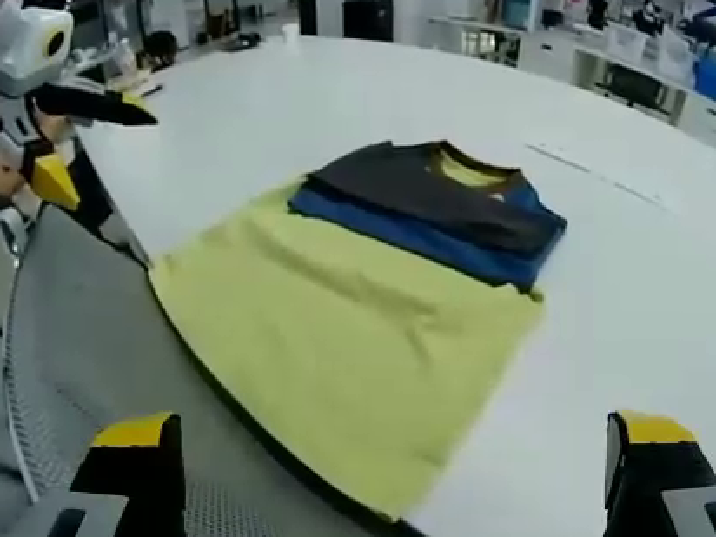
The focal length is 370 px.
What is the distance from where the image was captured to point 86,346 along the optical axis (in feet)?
1.016

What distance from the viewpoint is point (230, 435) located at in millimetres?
253

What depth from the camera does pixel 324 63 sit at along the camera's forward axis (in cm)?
105.5

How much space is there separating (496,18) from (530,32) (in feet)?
1.361

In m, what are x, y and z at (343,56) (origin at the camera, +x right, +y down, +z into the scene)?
(-0.065, -0.728, 1.119)

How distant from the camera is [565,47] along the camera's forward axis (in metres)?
1.761

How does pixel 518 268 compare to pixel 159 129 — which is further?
pixel 159 129

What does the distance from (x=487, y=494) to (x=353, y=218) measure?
0.322 meters

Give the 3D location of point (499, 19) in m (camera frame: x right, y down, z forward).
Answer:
(0.973, -1.788, 2.053)

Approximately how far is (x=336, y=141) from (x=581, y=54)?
229.5cm

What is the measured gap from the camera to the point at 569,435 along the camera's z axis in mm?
229

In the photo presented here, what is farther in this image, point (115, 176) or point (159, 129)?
point (159, 129)

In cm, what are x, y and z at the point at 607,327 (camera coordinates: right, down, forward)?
(24.0, 6.0, 29.5)

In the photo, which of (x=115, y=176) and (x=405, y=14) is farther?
(x=405, y=14)

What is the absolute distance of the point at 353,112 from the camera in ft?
2.292

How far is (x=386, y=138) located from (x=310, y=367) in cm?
44.2

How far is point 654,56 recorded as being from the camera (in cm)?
149.4

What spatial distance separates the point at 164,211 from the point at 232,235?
154 mm

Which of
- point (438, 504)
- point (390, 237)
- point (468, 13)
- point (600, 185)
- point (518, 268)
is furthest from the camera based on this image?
point (468, 13)

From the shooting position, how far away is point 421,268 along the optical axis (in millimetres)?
368

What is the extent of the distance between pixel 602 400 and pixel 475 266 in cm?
18.3

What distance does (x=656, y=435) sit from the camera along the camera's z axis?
0.068m

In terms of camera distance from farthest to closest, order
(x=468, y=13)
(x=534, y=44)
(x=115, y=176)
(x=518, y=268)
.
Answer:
1. (x=468, y=13)
2. (x=534, y=44)
3. (x=115, y=176)
4. (x=518, y=268)
